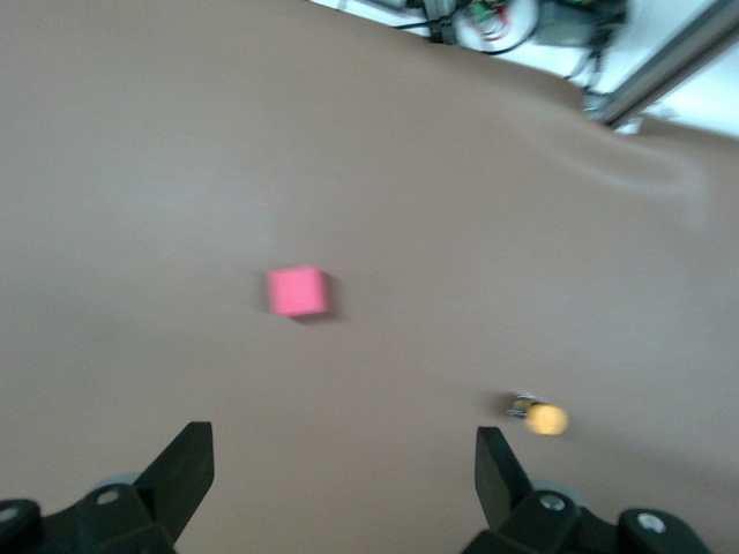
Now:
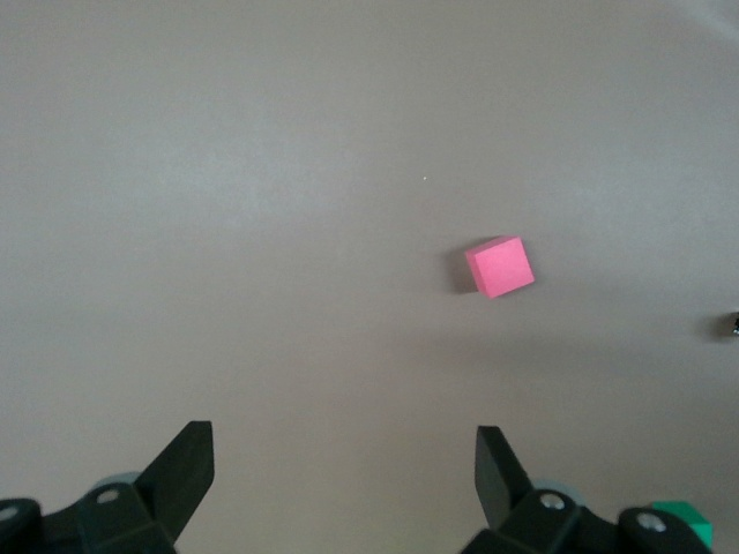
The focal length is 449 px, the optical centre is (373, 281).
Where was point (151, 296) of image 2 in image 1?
out of view
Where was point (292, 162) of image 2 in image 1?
[146, 159]
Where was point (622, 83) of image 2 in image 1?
[444, 163]
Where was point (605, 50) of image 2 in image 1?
[434, 132]
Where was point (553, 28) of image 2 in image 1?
[394, 104]
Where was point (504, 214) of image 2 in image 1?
[318, 249]
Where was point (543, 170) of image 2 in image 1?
[361, 219]
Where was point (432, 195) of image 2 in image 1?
[259, 217]
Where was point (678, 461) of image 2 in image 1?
[439, 534]
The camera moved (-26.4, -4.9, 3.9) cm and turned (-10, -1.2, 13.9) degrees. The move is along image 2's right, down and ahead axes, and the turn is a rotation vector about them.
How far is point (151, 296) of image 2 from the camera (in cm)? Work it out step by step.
In image 1: out of view, so can't triangulate
Depth ≈ 62.2 cm
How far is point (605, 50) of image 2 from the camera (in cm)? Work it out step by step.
In image 1: (434, 132)
Lens distortion: small
Corrected for the turn = (434, 132) rotated by (10, 1.2, -13.9) degrees = (398, 26)
Parallax in x = 398 − 605 = -207 px
Pixels from centre = 398 − 373 = 25 px
Depth = (focal length × move right − pixels from centre × move ahead) ÷ parallax = (449 × (-26.4) − 25 × 3.9) ÷ (-207) = (-11853.6 − 97.5) ÷ (-207) = -11951.1 ÷ (-207) = 57.7 cm
